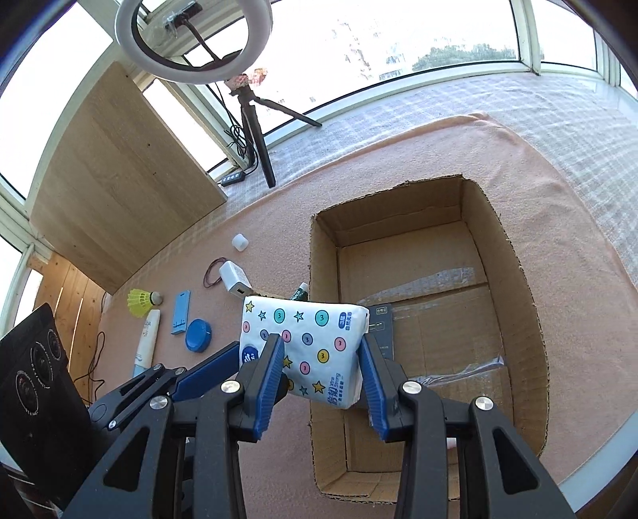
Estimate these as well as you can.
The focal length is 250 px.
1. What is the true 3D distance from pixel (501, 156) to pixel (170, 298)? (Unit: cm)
~61.0 centimetres
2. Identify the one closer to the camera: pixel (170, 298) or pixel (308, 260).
It's pixel (308, 260).
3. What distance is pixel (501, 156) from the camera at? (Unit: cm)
25.1 centimetres, roughly.
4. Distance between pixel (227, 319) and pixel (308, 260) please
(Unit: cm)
Looks like 13.9 centimetres.
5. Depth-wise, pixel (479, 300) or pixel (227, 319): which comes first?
Pixel (479, 300) sits closer.
